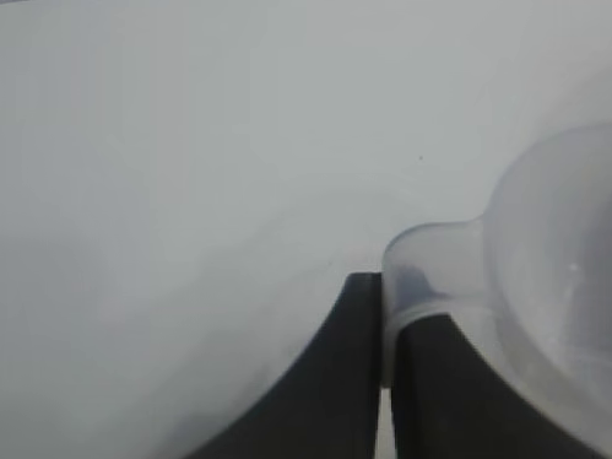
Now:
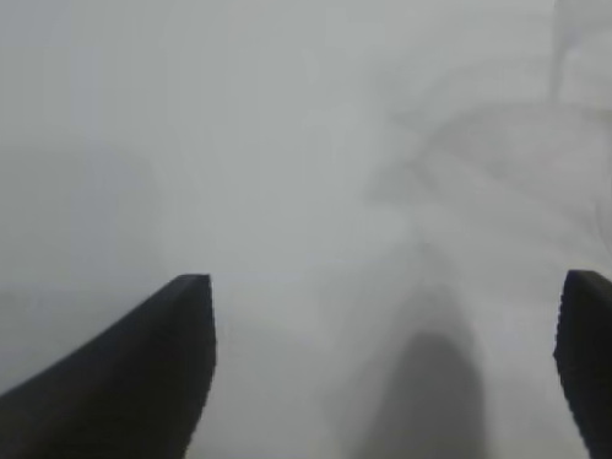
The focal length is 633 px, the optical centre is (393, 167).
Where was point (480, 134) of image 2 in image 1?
hidden
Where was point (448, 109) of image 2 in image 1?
hidden
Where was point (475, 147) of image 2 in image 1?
hidden
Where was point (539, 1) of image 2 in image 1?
[430, 212]
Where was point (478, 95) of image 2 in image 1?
hidden
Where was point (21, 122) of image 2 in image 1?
out of view
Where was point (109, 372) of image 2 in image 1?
on the gripper
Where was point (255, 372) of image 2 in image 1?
out of view
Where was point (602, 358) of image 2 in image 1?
on the gripper
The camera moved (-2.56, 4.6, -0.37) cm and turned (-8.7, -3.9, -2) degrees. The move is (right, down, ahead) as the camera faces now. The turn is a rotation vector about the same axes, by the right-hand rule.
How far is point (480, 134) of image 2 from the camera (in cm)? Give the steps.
Match in image 1: hidden, so can't triangulate
Depth by eye ~ 21.8 cm
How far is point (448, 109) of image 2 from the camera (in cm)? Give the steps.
Match in image 1: hidden, so can't triangulate
Depth by eye ~ 22.7 cm
